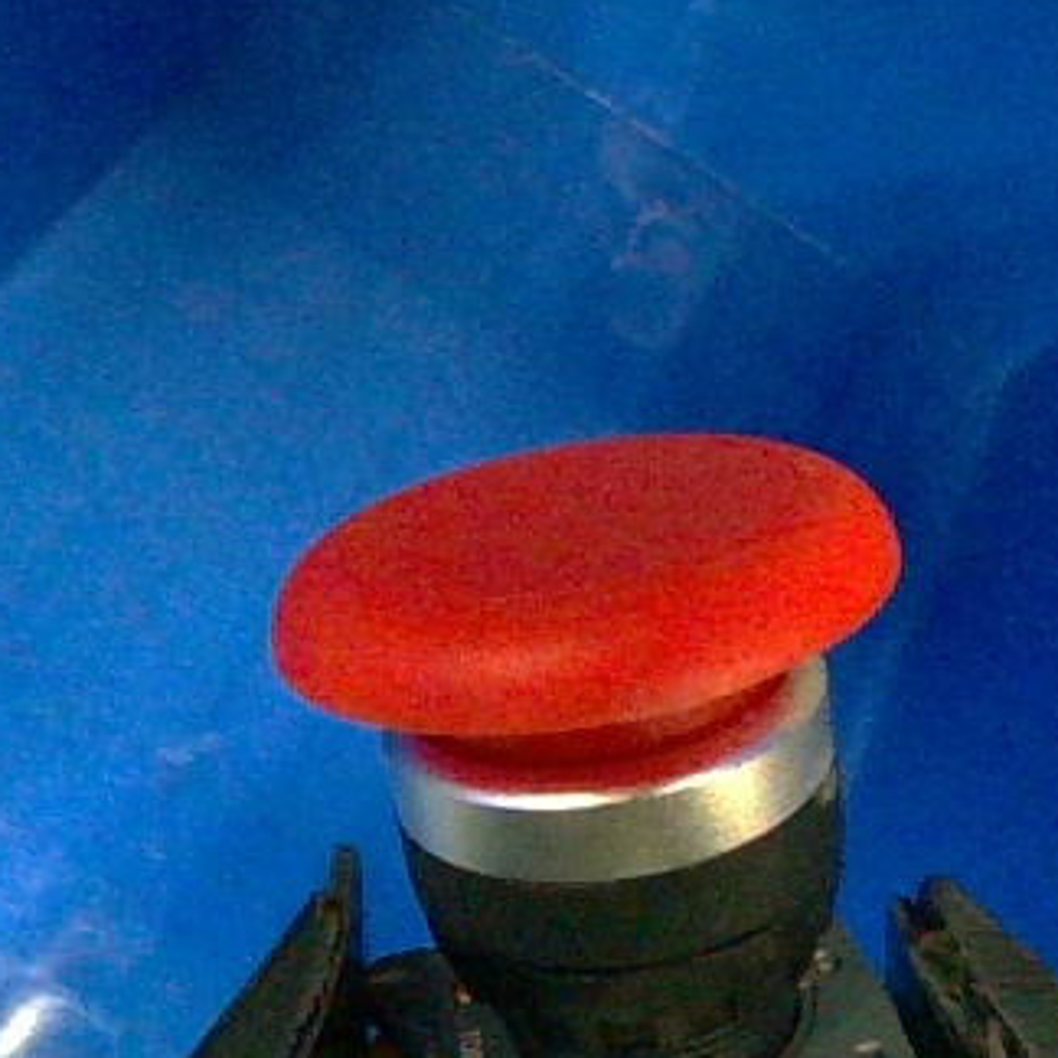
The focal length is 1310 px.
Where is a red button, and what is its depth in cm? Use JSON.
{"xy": [615, 586], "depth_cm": 7.3}
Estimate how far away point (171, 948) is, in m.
0.334
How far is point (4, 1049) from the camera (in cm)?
31.2
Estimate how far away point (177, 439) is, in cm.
39.4
